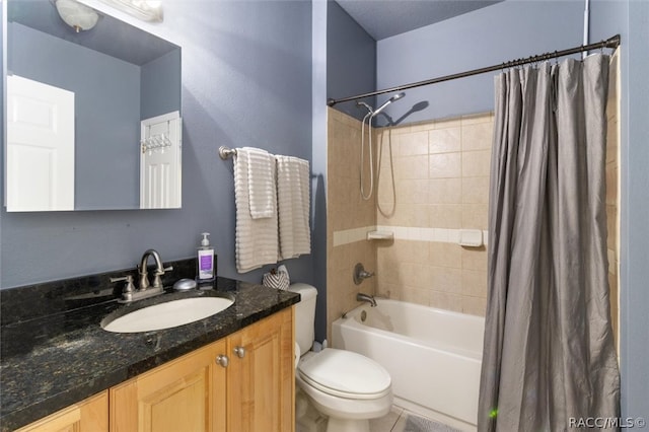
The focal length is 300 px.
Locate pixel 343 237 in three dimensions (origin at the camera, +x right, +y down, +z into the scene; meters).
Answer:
(0.13, 0.16, 2.13)

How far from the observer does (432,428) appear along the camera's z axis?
1673mm

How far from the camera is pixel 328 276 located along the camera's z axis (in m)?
1.99

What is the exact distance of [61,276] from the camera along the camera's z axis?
954 millimetres

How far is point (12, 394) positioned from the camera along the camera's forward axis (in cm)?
53

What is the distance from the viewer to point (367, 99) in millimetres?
2418

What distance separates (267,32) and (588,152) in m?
1.68

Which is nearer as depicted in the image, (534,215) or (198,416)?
(198,416)

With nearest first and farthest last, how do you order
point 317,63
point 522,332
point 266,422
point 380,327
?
1. point 266,422
2. point 522,332
3. point 317,63
4. point 380,327

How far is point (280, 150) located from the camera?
177 centimetres

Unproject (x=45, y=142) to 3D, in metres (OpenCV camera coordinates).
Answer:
(-0.86, -0.23, 0.92)

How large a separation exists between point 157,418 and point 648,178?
1.59m

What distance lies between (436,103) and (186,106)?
181cm

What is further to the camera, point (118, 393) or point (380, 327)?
point (380, 327)

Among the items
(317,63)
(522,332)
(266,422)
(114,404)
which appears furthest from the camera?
(317,63)

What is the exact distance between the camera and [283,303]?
41.7 inches

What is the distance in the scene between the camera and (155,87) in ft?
3.88

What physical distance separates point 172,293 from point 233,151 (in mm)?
689

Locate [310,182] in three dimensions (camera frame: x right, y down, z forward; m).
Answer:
(-0.09, -0.23, 2.00)

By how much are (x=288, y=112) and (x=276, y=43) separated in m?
0.39

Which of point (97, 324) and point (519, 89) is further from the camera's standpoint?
point (519, 89)

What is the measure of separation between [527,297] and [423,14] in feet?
6.75

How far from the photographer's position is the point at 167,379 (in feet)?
2.34
